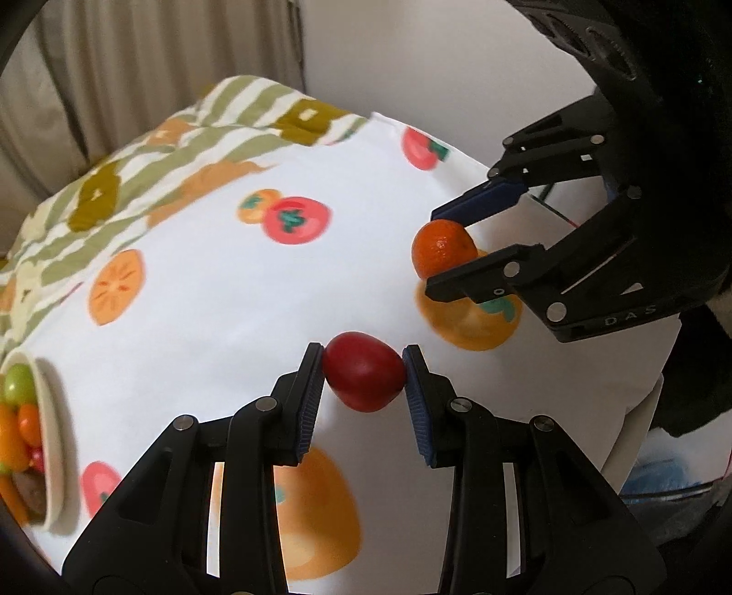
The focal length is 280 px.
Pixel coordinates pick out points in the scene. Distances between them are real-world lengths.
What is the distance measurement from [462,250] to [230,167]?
0.590 m

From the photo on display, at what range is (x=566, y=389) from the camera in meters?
0.150

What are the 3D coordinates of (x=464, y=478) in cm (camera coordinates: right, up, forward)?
(2.3, -4.5, 4.9)

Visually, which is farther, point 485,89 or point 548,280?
point 485,89

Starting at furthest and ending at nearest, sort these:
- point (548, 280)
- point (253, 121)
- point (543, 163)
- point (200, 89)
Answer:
1. point (200, 89)
2. point (253, 121)
3. point (543, 163)
4. point (548, 280)

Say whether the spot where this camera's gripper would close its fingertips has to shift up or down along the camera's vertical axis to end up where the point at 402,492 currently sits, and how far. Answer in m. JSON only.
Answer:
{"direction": "down", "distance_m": 0.083}

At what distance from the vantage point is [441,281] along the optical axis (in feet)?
0.428

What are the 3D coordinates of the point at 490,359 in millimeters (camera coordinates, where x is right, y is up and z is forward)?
(84, -53, 167)

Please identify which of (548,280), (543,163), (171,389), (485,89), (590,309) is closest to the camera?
(590,309)

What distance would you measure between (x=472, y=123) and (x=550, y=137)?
62.8 cm

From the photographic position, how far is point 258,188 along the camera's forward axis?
0.260 m

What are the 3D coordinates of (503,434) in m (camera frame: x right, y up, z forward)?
(0.040, -0.045, 0.065)

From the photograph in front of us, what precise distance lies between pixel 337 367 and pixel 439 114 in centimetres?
79.8

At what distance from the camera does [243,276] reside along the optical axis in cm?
20.1

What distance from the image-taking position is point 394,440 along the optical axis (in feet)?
0.460

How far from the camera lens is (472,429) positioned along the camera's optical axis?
64mm

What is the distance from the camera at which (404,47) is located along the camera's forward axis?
60.5cm

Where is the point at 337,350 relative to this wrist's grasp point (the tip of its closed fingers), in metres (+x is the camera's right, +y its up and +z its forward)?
(-0.010, 0.006, -0.021)

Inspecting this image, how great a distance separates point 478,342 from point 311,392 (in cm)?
12.7

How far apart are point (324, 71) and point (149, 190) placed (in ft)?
2.767

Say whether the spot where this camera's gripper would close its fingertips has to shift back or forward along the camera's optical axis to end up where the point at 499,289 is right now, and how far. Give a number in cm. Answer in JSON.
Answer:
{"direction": "back", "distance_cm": 1.8}

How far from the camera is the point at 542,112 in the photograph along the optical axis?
0.450 metres

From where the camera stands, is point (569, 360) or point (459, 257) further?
point (569, 360)

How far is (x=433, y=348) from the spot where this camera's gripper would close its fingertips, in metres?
0.062

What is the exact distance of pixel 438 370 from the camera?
164 millimetres

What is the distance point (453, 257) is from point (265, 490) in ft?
0.418

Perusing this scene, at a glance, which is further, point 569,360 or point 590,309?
point 569,360
